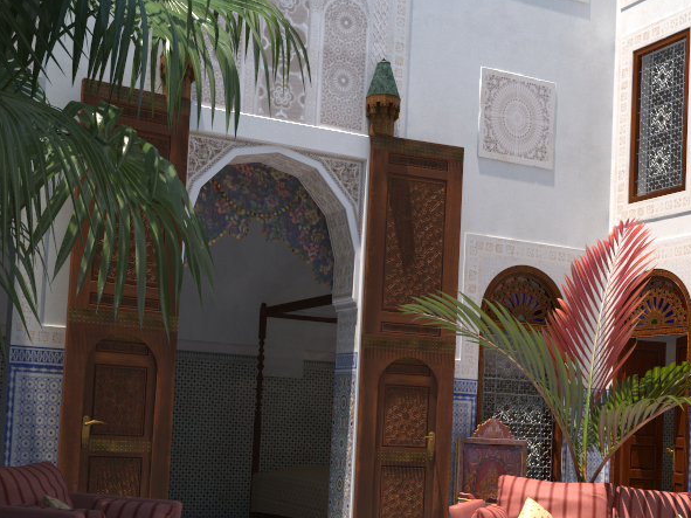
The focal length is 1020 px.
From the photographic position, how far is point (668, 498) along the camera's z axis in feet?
15.6

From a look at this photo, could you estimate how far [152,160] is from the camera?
12.2ft

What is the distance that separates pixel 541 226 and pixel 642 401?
197 centimetres

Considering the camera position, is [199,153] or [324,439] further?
[324,439]

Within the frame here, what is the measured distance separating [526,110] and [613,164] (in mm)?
720

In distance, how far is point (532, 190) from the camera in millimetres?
6441

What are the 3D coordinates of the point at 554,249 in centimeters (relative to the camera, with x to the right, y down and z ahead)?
(129, -5, 646)

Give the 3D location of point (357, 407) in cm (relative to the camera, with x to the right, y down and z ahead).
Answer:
(7, 83, 569)

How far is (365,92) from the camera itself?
19.6 ft

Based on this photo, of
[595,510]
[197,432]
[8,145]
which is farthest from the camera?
[197,432]

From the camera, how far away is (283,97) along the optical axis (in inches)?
225

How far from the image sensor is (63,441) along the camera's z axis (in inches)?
190

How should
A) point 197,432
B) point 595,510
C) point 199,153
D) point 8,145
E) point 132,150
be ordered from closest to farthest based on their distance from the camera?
point 8,145 → point 132,150 → point 595,510 → point 199,153 → point 197,432

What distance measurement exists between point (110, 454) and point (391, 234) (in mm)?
2001

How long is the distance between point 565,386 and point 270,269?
3872mm

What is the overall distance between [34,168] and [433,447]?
268 cm

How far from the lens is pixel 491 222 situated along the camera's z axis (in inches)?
247

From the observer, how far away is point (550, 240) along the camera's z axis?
646cm

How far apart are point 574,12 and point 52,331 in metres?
3.88

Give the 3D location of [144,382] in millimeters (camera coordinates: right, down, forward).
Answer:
(-1014, 623, 5086)

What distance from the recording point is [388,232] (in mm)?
5841

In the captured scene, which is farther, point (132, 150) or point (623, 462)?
point (623, 462)

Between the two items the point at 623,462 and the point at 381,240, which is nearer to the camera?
the point at 381,240
